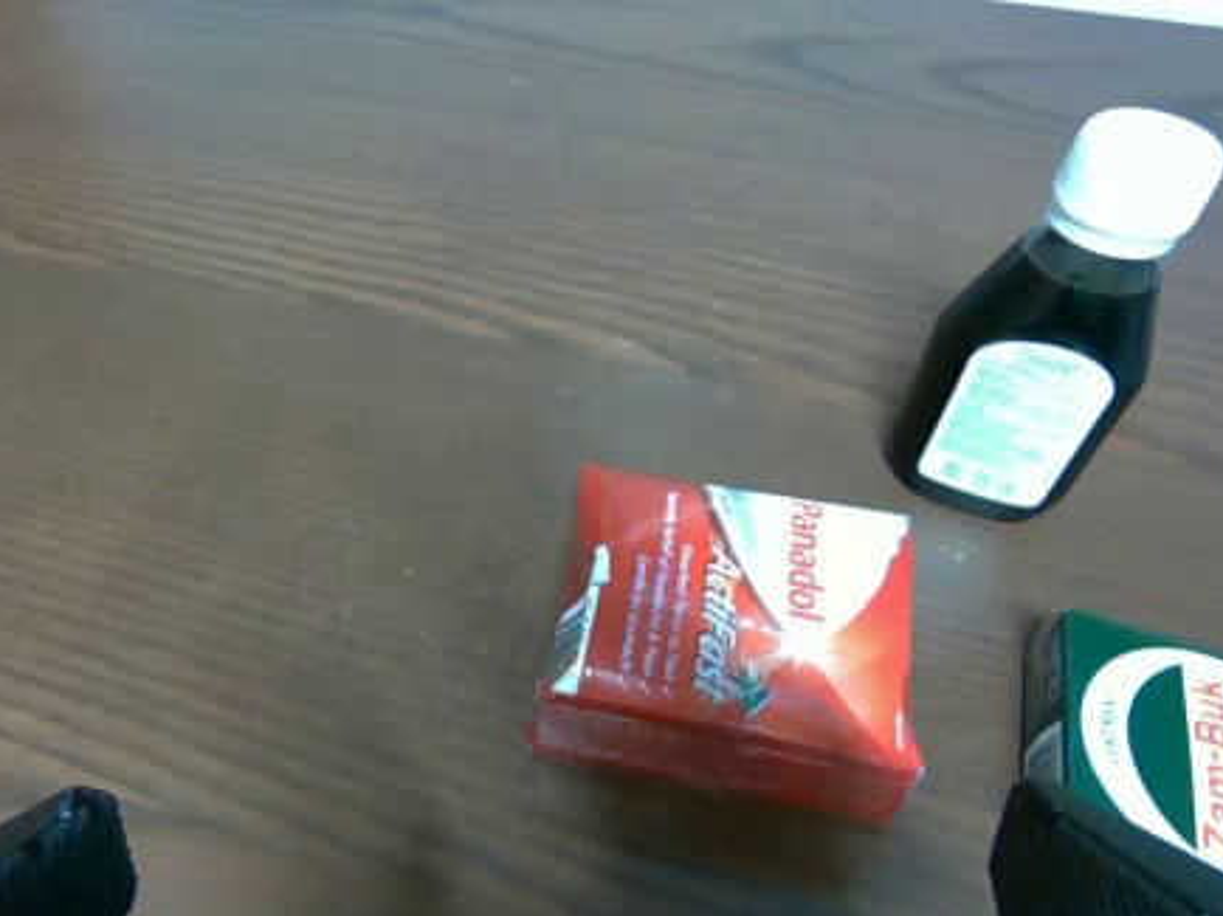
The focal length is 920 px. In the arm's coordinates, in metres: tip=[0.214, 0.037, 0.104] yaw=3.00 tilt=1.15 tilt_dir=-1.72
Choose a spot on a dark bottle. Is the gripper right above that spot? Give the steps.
Dark bottle: pixel (1029, 376)
Where the gripper would land: below the picture
Gap right in the picture: about 0.126 m
Gap up in the picture: about 0.140 m
Picture right, in the arm's axes = (cos(yaw), sin(yaw)) = (cos(3.00), sin(3.00)) = (-0.990, 0.141)
Picture up, in the arm's axes = (-sin(yaw), cos(yaw)) = (-0.141, -0.990)
Move = gap right * picture right + gap up * picture up = 0.126 * (-0.990, 0.141) + 0.140 * (-0.141, -0.990) = (-0.144, -0.121) m
Goal = tip + move = (0.214, 0.037) + (-0.144, -0.121) = (0.070, -0.084) m
Length of the move = sqrt((-0.144)^2 + (-0.121)^2) = 0.188 m
Lined up (within 0.02 m)? 0.188 >= 0.02, so no
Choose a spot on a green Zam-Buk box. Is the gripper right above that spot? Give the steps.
Green Zam-Buk box: pixel (1187, 734)
Where the gripper would land: below the picture
Gap right in the picture: about 0.147 m
Gap up in the picture: about 0.056 m
Picture right, in the arm's axes = (cos(yaw), sin(yaw)) = (cos(3.00), sin(3.00)) = (-0.990, 0.141)
Picture up, in the arm's axes = (-sin(yaw), cos(yaw)) = (-0.141, -0.990)
Move = gap right * picture right + gap up * picture up = 0.147 * (-0.990, 0.141) + 0.056 * (-0.141, -0.990) = (-0.153, -0.035) m
Goal = tip + move = (0.214, 0.037) + (-0.153, -0.035) = (0.061, 0.002) m
Length of the move = sqrt((-0.153)^2 + (-0.035)^2) = 0.157 m
Lined up (within 0.02 m)? 0.157 >= 0.02, so no
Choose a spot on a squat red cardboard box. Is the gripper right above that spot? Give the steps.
Squat red cardboard box: pixel (722, 686)
Where the gripper would land: below the picture
Gap right in the picture: about 0.042 m
Gap up in the picture: about 0.064 m
Picture right, in the arm's axes = (cos(yaw), sin(yaw)) = (cos(3.00), sin(3.00)) = (-0.990, 0.141)
Picture up, in the arm's axes = (-sin(yaw), cos(yaw)) = (-0.141, -0.990)
Move = gap right * picture right + gap up * picture up = 0.042 * (-0.990, 0.141) + 0.064 * (-0.141, -0.990) = (-0.051, -0.057) m
Goal = tip + move = (0.214, 0.037) + (-0.051, -0.057) = (0.163, -0.020) m
Length of the move = sqrt((-0.051)^2 + (-0.057)^2) = 0.076 m
Lined up (within 0.02 m)? 0.076 >= 0.02, so no
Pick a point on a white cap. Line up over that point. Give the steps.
White cap: pixel (1142, 167)
Where the gripper would land: below the picture
Gap right in the picture: about 0.130 m
Gap up in the picture: about 0.149 m
Picture right, in the arm's axes = (cos(yaw), sin(yaw)) = (cos(3.00), sin(3.00)) = (-0.990, 0.141)
Picture up, in the arm's axes = (-sin(yaw), cos(yaw)) = (-0.141, -0.990)
Move = gap right * picture right + gap up * picture up = 0.130 * (-0.990, 0.141) + 0.149 * (-0.141, -0.990) = (-0.150, -0.129) m
Goal = tip + move = (0.214, 0.037) + (-0.150, -0.129) = (0.064, -0.092) m
Length of the move = sqrt((-0.150)^2 + (-0.129)^2) = 0.198 m
Lined up before moving (within 0.02 m)? 0.198 >= 0.02, so no
